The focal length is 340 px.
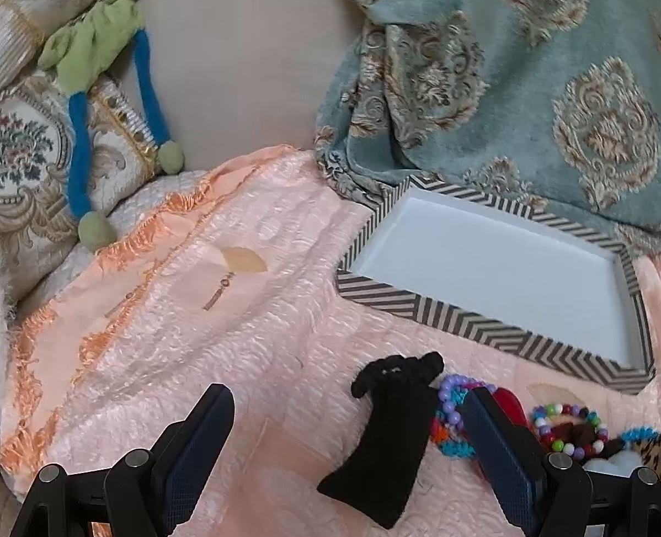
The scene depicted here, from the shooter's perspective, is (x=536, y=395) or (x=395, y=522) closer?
(x=395, y=522)

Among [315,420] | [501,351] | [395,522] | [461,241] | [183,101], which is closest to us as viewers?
[395,522]

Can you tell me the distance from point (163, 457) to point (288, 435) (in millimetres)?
170

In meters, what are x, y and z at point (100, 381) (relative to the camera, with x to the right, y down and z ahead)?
(-0.224, 0.100, 0.261)

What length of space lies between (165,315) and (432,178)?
1.340 ft

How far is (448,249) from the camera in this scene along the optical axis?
1.265ft

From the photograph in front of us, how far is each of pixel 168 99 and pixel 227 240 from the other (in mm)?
468

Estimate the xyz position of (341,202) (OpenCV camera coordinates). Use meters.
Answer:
(0.016, -0.095, 0.481)

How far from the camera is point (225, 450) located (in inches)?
8.02

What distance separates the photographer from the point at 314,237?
0.41 m

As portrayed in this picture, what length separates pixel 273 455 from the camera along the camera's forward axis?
20.9 cm

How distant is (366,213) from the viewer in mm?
442

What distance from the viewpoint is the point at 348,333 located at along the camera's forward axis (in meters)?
0.30

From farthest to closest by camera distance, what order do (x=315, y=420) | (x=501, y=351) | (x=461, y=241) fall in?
(x=461, y=241), (x=501, y=351), (x=315, y=420)

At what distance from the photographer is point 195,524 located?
6.67 inches

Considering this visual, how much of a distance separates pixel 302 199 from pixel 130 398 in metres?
0.35

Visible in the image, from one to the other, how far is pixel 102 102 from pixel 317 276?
24.80 inches

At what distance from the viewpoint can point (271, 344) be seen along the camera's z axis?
258 mm

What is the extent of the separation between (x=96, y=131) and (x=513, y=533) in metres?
0.82

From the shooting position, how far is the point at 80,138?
18.47 inches

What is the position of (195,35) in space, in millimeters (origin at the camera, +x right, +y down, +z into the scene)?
(-279, -486, 539)

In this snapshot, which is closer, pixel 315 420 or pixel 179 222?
pixel 315 420

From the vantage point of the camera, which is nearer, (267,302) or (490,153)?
(267,302)
